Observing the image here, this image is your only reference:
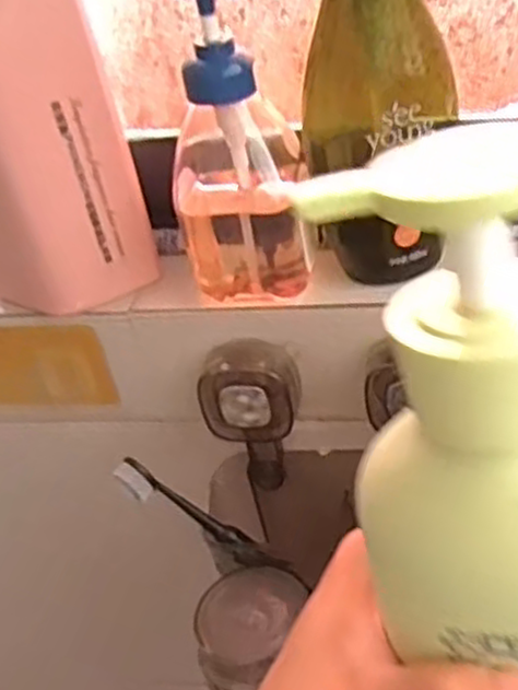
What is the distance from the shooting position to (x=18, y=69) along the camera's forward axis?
407 mm

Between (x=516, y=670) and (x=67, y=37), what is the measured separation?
1.173ft

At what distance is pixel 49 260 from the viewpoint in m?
0.462

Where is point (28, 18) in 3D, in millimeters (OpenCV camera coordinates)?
(-106, -153, 400)

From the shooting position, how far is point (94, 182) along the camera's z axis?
1.468ft

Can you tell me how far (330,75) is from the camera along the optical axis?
38.9 centimetres

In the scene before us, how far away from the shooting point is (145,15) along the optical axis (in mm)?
456

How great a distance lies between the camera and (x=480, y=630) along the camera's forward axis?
0.629 ft

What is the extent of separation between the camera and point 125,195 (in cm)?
46.2

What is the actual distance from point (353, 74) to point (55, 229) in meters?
0.183

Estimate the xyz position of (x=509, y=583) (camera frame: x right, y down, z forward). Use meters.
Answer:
(0.062, 0.059, 0.183)

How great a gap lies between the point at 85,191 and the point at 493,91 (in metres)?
0.230

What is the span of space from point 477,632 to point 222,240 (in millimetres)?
306

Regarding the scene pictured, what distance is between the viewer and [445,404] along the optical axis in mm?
174

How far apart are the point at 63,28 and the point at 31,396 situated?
8.95 inches

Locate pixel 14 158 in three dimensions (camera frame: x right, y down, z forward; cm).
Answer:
(-12.3, -9.4, 42.9)

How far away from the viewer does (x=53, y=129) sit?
426 millimetres

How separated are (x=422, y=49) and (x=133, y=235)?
19.3cm
